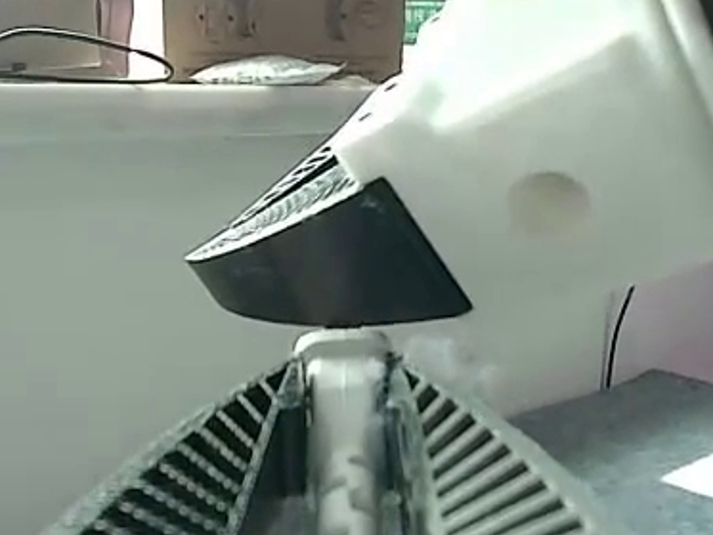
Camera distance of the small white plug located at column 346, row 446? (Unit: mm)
approx. 124 mm
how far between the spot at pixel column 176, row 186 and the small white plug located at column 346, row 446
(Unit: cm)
approx. 39.2 cm
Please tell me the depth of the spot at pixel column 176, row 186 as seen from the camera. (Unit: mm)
approx. 495 mm
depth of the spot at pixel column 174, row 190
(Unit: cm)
approx. 49.4 cm
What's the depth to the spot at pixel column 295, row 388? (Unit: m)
approx. 0.130 m
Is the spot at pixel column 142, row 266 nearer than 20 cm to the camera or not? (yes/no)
no
